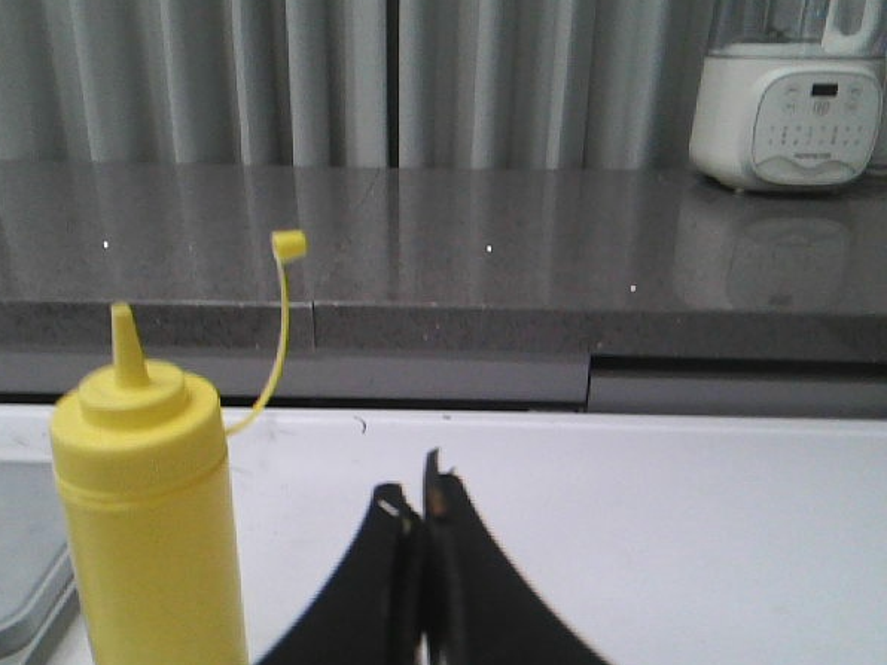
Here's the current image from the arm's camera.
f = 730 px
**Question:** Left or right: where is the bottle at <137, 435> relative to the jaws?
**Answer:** Left, judging by the image.

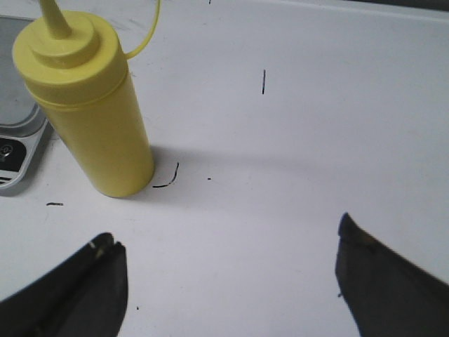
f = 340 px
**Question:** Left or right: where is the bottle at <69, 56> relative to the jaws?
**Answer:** Left, judging by the image.

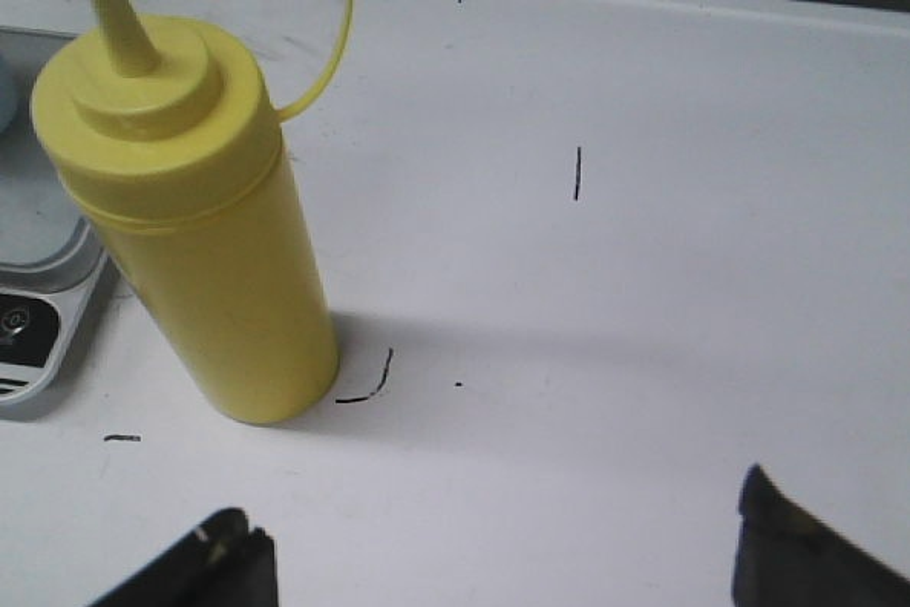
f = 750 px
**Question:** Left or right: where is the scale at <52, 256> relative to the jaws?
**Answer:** Left, judging by the image.

